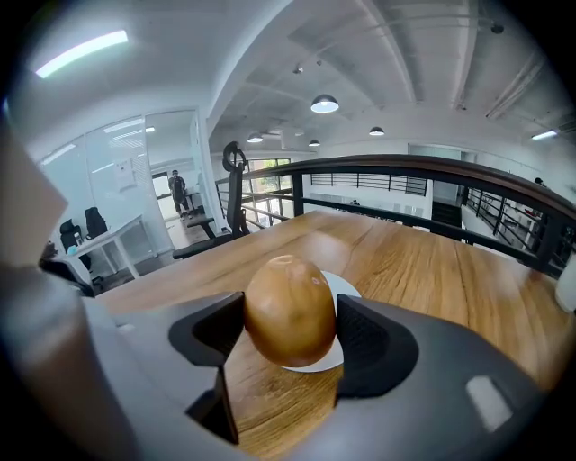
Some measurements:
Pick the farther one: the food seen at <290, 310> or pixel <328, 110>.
pixel <328, 110>
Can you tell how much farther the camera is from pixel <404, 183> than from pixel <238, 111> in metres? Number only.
0.53
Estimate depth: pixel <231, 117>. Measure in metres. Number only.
3.81
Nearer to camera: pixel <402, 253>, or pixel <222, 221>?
pixel <402, 253>
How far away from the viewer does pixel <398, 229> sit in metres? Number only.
0.36
